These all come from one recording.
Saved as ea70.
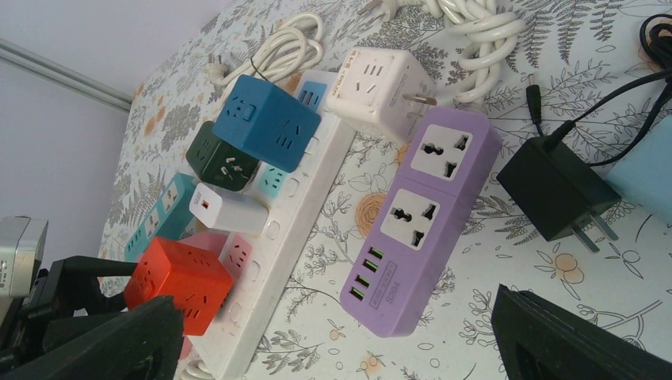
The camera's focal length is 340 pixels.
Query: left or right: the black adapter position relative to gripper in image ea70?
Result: right
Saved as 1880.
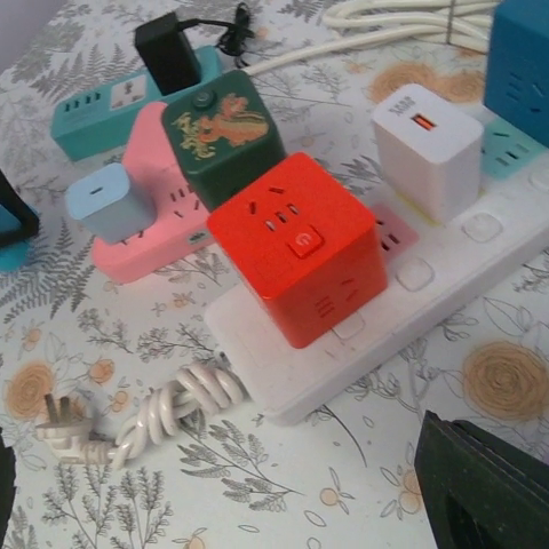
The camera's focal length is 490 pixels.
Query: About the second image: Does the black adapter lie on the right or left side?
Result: left
